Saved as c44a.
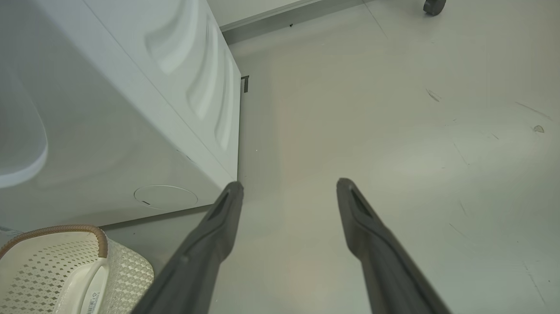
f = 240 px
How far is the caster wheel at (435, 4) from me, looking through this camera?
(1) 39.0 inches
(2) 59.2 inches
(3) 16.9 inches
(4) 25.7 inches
4
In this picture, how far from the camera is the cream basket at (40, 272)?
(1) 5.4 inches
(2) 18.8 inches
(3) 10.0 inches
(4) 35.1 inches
2
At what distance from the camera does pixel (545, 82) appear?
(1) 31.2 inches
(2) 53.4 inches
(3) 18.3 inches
3
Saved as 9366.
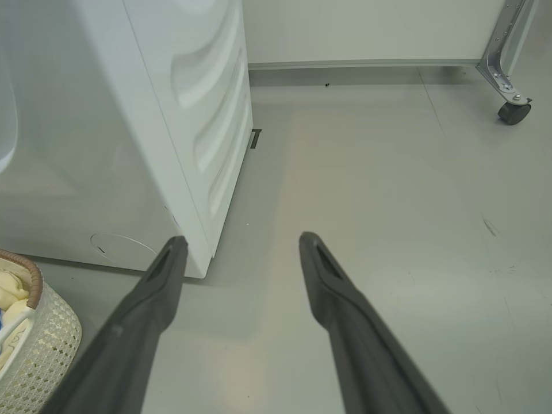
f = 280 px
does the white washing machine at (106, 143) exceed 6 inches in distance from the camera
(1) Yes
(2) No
1
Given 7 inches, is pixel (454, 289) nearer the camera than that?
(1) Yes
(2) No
2
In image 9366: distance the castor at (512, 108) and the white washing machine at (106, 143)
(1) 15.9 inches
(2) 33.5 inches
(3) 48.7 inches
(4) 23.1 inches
2
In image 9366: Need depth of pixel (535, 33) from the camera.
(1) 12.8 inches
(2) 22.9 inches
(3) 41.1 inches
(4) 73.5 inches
3
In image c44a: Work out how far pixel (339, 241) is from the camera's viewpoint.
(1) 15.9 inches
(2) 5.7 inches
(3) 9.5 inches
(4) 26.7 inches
1
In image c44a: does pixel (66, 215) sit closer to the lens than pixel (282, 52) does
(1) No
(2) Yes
2
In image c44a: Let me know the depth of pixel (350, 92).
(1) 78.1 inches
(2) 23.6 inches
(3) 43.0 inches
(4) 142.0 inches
2
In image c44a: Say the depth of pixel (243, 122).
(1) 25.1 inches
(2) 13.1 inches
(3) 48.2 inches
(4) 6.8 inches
1
